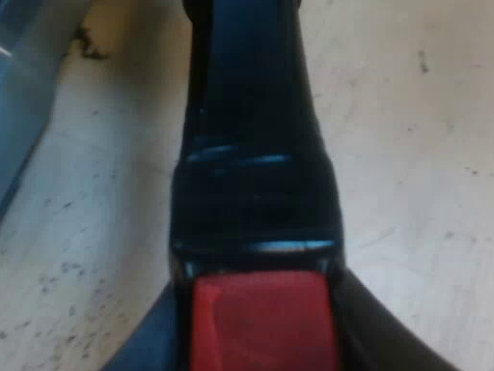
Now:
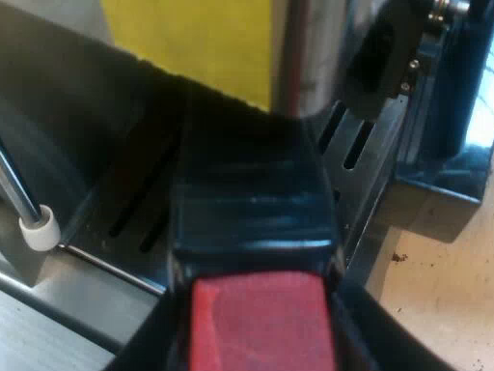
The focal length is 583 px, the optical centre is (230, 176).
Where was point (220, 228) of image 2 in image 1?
moved
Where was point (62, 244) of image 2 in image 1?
out of view
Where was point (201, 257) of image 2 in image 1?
moved
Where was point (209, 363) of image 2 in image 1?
moved
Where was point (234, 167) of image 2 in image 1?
moved
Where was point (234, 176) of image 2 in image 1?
moved
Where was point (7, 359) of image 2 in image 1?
out of view
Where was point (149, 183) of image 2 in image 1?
out of view
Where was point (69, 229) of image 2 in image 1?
out of view
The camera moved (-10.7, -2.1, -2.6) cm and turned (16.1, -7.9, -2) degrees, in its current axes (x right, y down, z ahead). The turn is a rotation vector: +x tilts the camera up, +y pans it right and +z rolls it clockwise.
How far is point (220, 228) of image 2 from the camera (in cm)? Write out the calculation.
In image 1: it moved, so can't triangulate
Depth ~ 8.7 cm
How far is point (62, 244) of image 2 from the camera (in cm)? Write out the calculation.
In image 1: out of view, so can't triangulate
Depth ~ 25.6 cm
